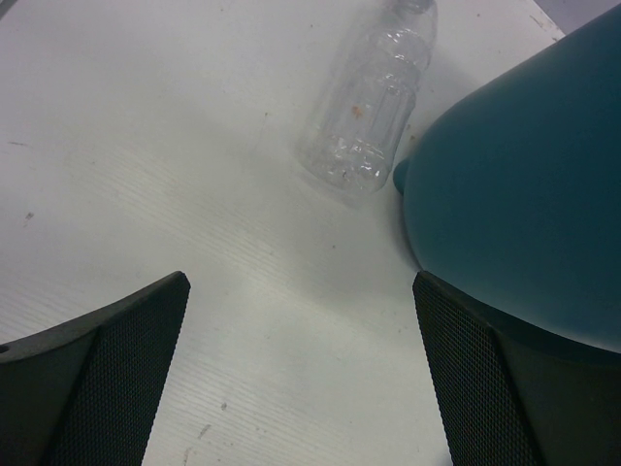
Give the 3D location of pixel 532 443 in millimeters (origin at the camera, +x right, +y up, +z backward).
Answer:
(37, -35, -64)

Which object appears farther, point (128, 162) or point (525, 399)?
point (128, 162)

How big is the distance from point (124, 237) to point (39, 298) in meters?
0.065

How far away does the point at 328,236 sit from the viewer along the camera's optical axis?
1.069ft

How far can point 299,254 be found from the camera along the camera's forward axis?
1.035 ft

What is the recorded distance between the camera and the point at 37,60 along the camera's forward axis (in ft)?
0.833

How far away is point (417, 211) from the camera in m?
0.306

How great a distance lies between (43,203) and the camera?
25.1 cm

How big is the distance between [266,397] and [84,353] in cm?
22.9

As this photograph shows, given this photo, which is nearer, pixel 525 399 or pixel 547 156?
pixel 525 399

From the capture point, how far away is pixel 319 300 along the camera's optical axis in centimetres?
32.0

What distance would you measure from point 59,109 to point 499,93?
29.2 centimetres

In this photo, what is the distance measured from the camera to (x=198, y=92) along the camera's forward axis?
29.1cm

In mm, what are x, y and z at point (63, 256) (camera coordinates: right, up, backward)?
(-172, -14, -254)

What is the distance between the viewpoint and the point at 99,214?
0.263m

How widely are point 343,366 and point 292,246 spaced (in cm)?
11.3

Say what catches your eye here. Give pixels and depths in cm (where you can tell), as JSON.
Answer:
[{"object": "bin wall", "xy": [525, 194], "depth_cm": 20.5}, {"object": "clear bottle", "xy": [374, 97]}]

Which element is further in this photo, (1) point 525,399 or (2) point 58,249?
(2) point 58,249
